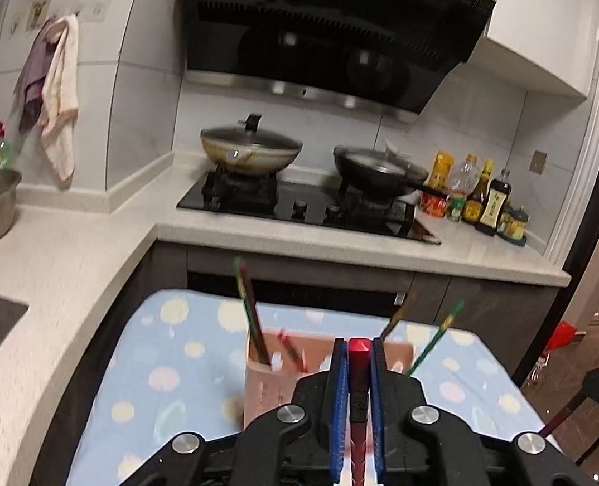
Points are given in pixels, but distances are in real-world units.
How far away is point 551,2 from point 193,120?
4.517 feet

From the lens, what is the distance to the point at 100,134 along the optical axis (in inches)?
26.30

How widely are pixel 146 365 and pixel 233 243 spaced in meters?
0.397

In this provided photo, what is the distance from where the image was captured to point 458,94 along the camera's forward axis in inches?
48.48

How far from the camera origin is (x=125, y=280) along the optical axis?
0.575m

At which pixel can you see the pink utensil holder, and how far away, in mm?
[270, 380], 303 mm

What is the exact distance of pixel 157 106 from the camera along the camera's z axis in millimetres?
957

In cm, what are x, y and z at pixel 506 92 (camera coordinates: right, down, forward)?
(89.2, -69.5, 122.3)

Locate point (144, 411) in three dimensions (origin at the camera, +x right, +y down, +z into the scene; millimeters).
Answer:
(-203, 203, 361)

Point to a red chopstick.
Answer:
(358, 453)

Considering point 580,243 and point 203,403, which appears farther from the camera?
point 580,243

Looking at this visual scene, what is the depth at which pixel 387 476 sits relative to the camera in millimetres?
59

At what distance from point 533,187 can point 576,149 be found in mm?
273

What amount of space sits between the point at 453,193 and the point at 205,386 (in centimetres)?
118.5

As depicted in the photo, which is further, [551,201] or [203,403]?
[551,201]

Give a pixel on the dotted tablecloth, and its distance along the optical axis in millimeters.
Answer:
(174, 398), 393 millimeters

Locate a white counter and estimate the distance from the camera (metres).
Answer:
[301, 236], 0.824 metres

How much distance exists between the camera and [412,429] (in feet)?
0.220

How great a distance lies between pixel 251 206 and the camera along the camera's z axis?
94.4cm

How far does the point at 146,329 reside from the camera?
506 millimetres
